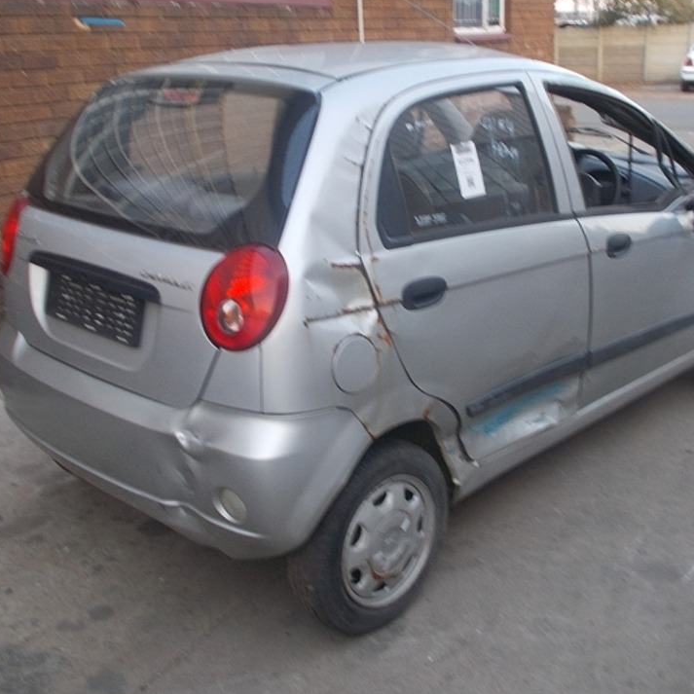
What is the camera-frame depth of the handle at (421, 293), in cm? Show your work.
Edge pixels: (401, 301), (447, 283)
Real size across the line of sight ≈ 12.7 cm
Apparent size = √((447 - 401)² + (301 - 283)²) = 49 px
Focal length ≈ 890 px
Distance from the camera = focal length × real size / apparent size = 890 × 12.7 / 49 = 230.7 cm
